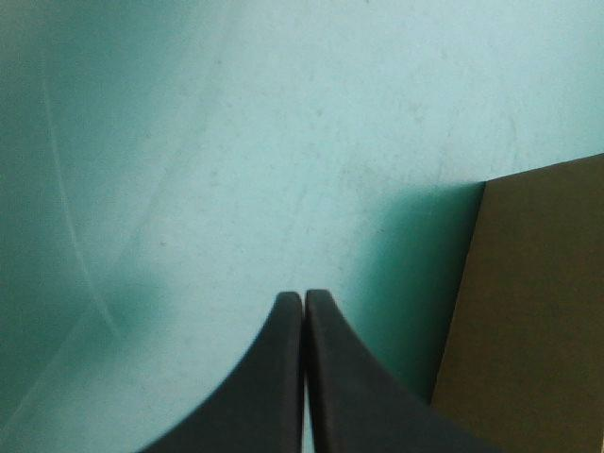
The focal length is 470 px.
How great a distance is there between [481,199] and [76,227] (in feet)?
0.84

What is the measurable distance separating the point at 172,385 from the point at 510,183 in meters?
0.24

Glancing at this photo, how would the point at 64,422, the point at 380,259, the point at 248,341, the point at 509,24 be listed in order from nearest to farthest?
the point at 64,422 → the point at 248,341 → the point at 380,259 → the point at 509,24

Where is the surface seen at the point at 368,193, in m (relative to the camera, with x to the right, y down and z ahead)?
(0.043, -0.006, 0.282)

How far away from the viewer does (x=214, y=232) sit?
233 mm

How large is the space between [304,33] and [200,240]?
0.14 meters

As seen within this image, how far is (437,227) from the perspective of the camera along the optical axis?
0.31m

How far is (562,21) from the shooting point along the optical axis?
0.40 metres

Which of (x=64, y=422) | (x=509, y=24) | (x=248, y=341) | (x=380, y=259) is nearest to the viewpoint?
(x=64, y=422)

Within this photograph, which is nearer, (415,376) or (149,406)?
(149,406)

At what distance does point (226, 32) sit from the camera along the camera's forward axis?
0.25 metres

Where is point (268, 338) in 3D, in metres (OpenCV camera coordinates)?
(-0.006, 0.026, 0.091)

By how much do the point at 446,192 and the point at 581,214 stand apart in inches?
3.45

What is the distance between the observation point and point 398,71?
306 mm

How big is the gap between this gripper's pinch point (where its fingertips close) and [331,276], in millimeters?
144

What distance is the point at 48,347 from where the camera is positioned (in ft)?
0.64

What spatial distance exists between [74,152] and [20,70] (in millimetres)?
40

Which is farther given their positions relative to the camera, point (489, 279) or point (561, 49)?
point (561, 49)

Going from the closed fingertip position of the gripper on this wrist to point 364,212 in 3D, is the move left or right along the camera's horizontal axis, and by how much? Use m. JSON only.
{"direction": "right", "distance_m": 0.038}

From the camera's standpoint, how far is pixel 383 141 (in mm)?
293

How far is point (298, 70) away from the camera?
26.8cm

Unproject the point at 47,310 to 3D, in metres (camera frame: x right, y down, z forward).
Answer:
(-0.104, 0.045, 0.195)

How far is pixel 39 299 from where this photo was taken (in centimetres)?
19.4

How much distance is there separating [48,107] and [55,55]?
0.079ft

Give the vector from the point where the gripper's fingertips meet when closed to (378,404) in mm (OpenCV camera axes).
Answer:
(10, -2, -51)

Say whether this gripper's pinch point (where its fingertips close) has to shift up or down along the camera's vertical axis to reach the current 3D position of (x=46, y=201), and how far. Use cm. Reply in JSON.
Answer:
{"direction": "up", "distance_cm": 3.2}

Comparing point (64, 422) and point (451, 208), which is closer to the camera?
point (64, 422)
